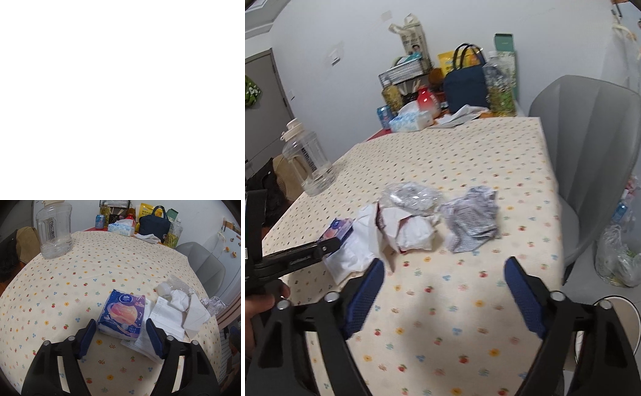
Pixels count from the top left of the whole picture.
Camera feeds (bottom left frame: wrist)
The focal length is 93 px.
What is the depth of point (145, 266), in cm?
24.3
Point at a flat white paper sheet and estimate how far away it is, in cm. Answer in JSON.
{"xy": [197, 316], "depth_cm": 10.8}
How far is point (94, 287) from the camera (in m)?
0.166
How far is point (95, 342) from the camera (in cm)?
10.7
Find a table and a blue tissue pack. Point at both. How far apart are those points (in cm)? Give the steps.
Table: pixel (90, 263), depth ~ 21.2 cm
Blue tissue pack: pixel (122, 316), depth ~ 11.9 cm
Offset across the image ~ 13.3 cm
Depth offset = 21.2 - 11.9 = 9.3 cm
Straight-line distance = sqrt(offset across the image**2 + depth offset**2) = sqrt(13.3**2 + 9.3**2) = 16.2 cm
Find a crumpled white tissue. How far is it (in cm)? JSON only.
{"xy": [180, 300], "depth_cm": 12.9}
